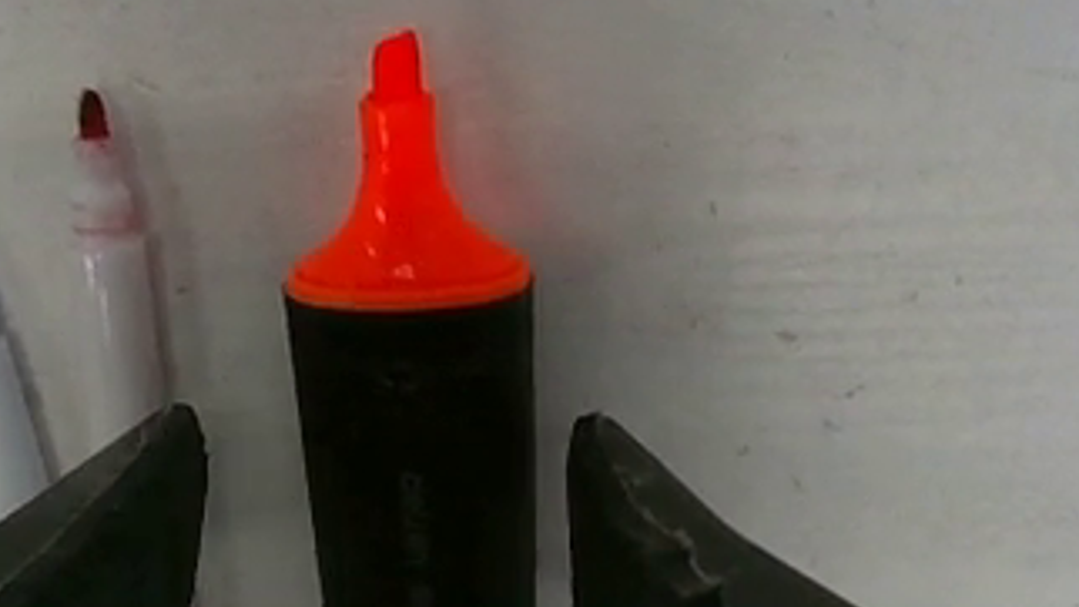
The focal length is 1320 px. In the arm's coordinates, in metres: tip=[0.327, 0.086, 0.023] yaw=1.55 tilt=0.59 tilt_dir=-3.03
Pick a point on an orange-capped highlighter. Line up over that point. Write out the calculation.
Orange-capped highlighter: pixel (410, 313)
Spot straight below the gripper: (381, 447)
Offset right in the picture ~ 0.004 m
Offset up in the picture ~ 0.018 m
Picture right, in the arm's axes = (cos(yaw), sin(yaw)) = (cos(1.55), sin(1.55)) = (0.021, 1.000)
Picture up, in the arm's axes = (-sin(yaw), cos(yaw)) = (-1.000, 0.021)
Move = offset right * picture right + offset up * picture up = 0.004 * (0.021, 1.000) + 0.018 * (-1.000, 0.021) = (-0.018, 0.004) m
Target = tip + move = (0.327, 0.086) + (-0.018, 0.004) = (0.309, 0.090) m
Length of the move = sqrt((-0.018)**2 + 0.004**2) = 0.018 m
Lined up before moving (within 0.02 m)? 0.018 < 0.02, so yes
